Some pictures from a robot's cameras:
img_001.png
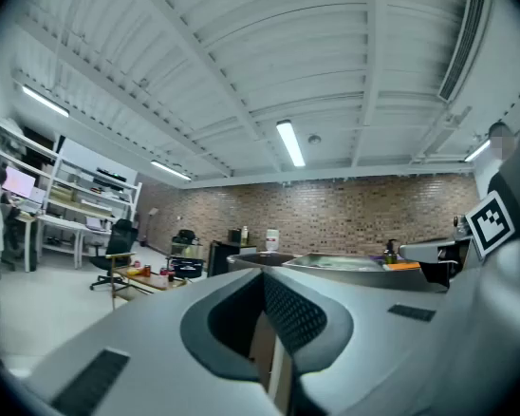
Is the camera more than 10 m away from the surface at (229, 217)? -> No
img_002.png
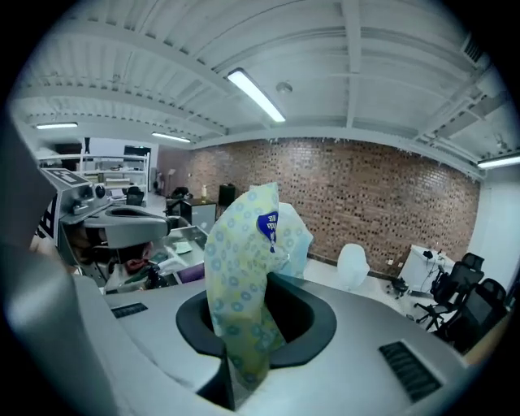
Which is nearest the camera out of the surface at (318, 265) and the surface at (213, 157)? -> surface at (318, 265)
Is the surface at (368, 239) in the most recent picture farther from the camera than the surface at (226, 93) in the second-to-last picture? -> Yes
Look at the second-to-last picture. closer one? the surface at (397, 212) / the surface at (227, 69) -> surface at (227, 69)
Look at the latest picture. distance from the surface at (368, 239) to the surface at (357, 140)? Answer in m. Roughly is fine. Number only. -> 2.5
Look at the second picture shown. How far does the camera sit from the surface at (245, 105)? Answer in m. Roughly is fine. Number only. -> 2.5
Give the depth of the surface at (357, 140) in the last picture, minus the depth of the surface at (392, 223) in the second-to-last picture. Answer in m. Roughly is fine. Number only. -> -0.5
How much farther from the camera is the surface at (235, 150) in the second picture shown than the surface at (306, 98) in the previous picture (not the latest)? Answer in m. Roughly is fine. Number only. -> 2.3
